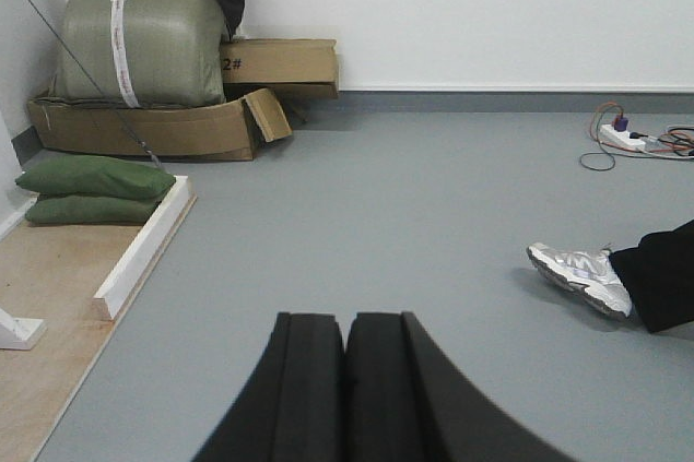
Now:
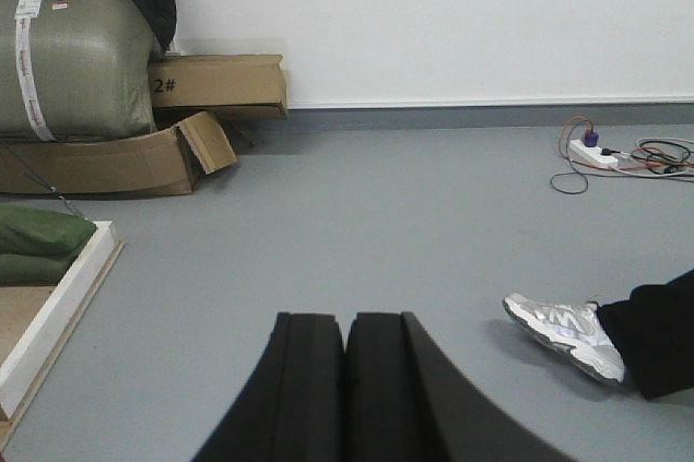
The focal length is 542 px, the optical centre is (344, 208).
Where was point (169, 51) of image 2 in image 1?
[236, 35]
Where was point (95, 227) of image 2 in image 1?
[175, 180]
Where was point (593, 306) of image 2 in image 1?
[607, 252]
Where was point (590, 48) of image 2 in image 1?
[624, 39]
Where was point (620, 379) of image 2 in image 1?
[627, 313]
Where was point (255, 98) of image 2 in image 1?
[311, 77]
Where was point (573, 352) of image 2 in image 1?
[586, 289]
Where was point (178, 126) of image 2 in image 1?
[244, 98]
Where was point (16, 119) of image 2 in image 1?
[110, 87]
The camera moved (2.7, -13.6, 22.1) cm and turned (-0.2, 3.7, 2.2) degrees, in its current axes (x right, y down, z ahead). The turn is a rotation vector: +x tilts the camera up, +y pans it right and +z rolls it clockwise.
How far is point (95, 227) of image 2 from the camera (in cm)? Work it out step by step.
Match in image 1: (175, 180)
Lens distortion: small
Without the rotation = (175, 180) rotated by (0.2, -3.7, -2.2) degrees = (135, 185)
Parallax in y = 185 - 227 = -42 px
Pixels from centre = 185 - 208 = -23 px
Depth = (focal length × move down - pixels from centre × move ahead) / parallax = (542 × (-13.6) - (-23) × 22.1) / (-42) = (-7371.2 - (-508.3)) / (-42) = -6862.9 / (-42) = 163.4 cm
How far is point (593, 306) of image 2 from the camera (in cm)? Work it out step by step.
Match in image 1: (607, 252)
Lens distortion: small
Without the rotation = (607, 252) rotated by (0.2, -3.7, -2.2) degrees = (566, 240)
Parallax in y = 240 - 306 = -66 px
Pixels from centre = 240 - 208 = 32 px
Depth = (focal length × move down - pixels from centre × move ahead) / parallax = (542 × (-13.6) - 32 × 22.1) / (-66) = (-7371.2 - 707.2) / (-66) = -8078.4 / (-66) = 122.4 cm
